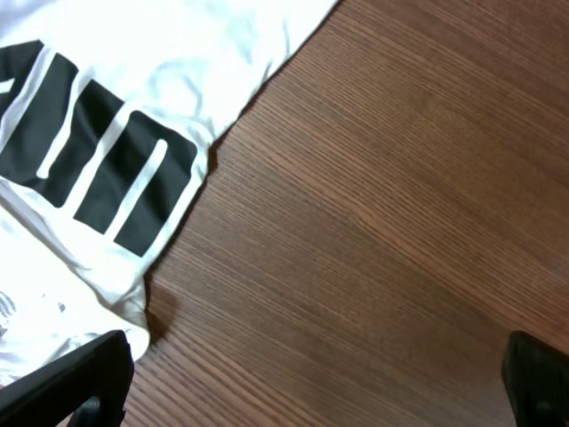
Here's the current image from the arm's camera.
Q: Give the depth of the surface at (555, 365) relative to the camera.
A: Somewhere near 7.0 cm.
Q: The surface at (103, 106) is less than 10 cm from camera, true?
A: no
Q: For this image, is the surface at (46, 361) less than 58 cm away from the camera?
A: yes
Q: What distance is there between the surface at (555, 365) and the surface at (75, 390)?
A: They're about 9.4 cm apart.
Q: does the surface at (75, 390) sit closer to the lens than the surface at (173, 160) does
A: yes
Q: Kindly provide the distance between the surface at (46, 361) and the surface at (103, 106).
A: 16.0 cm
